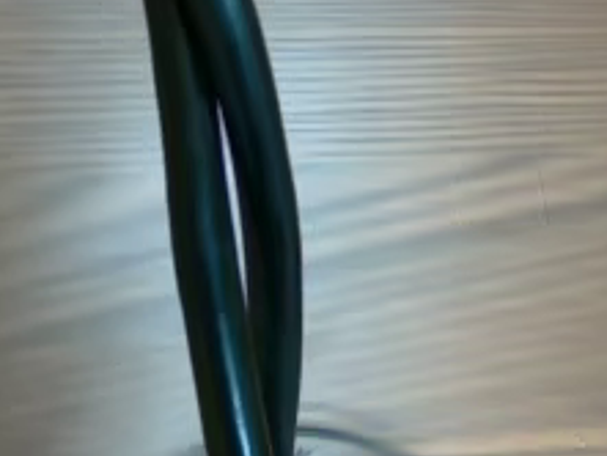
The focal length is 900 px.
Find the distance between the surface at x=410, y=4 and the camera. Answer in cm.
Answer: About 38.0 centimetres from the camera.
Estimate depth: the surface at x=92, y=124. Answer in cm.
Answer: Somewhere near 34.8 centimetres.
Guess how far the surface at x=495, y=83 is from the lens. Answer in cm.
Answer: The surface at x=495, y=83 sits about 38.9 centimetres away.
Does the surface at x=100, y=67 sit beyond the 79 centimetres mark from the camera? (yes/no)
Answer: no
